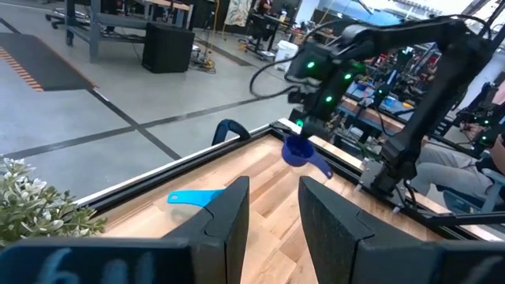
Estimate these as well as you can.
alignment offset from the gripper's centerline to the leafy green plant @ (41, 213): 5.3 inches to the left, 1.3 inches down
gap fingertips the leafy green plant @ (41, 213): 5.5 inches
